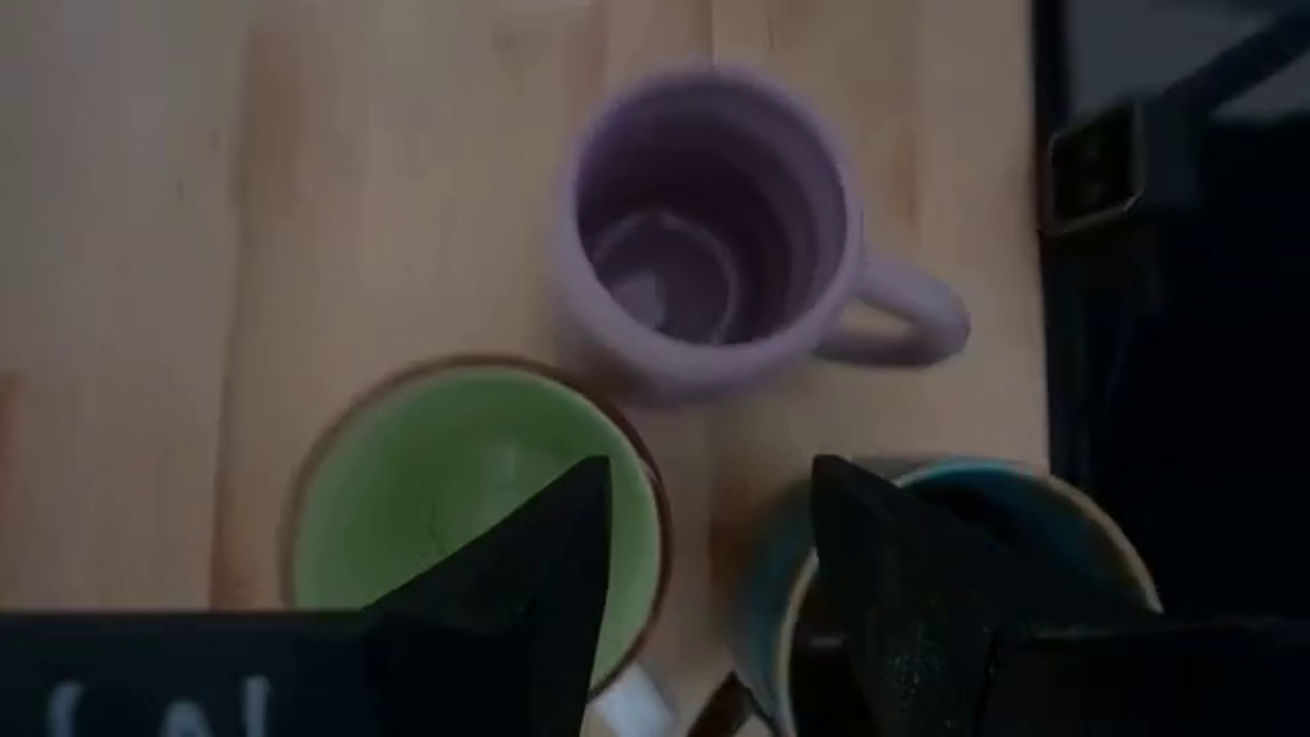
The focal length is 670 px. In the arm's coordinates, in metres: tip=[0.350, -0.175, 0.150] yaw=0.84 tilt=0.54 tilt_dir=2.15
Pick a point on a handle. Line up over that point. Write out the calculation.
Handle: at (897, 289)
Spot straight below the gripper: (628, 491)
Offset right in the image ≈ 0.064 m
Offset up in the image ≈ 0.053 m
Image right, in the arm's axes = (cos(yaw), sin(yaw)) = (cos(0.84), sin(0.84)) = (0.667, 0.745)
Image up, in the arm's axes = (-sin(yaw), cos(yaw)) = (-0.745, 0.667)
Move = offset right * image right + offset up * image up = 0.064 * (0.667, 0.745) + 0.053 * (-0.745, 0.667) = (0.003, 0.083) m
Goal = tip + move = (0.350, -0.175) + (0.003, 0.083) = (0.353, -0.092) m
Length of the move = sqrt(0.003^2 + 0.083^2) = 0.083 m
Lined up before moving (within 0.02 m)? 0.083 >= 0.02, so no
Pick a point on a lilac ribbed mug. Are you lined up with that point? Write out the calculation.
Lilac ribbed mug: at (717, 265)
Spot straight below the gripper: (628, 491)
Offset right in the image ≈ 0.032 m
Offset up in the image ≈ 0.086 m
Image right, in the arm's axes = (cos(yaw), sin(yaw)) = (cos(0.84), sin(0.84)) = (0.667, 0.745)
Image up, in the arm's axes = (-sin(yaw), cos(yaw)) = (-0.745, 0.667)
Move = offset right * image right + offset up * image up = 0.032 * (0.667, 0.745) + 0.086 * (-0.745, 0.667) = (-0.043, 0.081) m
Goal = tip + move = (0.350, -0.175) + (-0.043, 0.081) = (0.307, -0.094) m
Length of the move = sqrt((-0.043)^2 + 0.081^2) = 0.092 m
Lined up (within 0.02 m)? 0.092 >= 0.02, so no
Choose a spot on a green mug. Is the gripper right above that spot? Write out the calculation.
Green mug: at (453, 441)
Spot straight below the gripper: (628, 491)
Offset right in the image ≈ -0.052 m
Offset up in the image ≈ 0.012 m
Image right, in the arm's axes = (cos(yaw), sin(yaw)) = (cos(0.84), sin(0.84)) = (0.667, 0.745)
Image up, in the arm's axes = (-sin(yaw), cos(yaw)) = (-0.745, 0.667)
Move = offset right * image right + offset up * image up = -0.052 * (0.667, 0.745) + 0.012 * (-0.745, 0.667) = (-0.044, -0.031) m
Goal = tip + move = (0.350, -0.175) + (-0.044, -0.031) = (0.306, -0.206) m
Length of the move = sqrt((-0.044)^2 + (-0.031)^2) = 0.054 m
Lined up (within 0.02 m)? 0.054 >= 0.02, so no
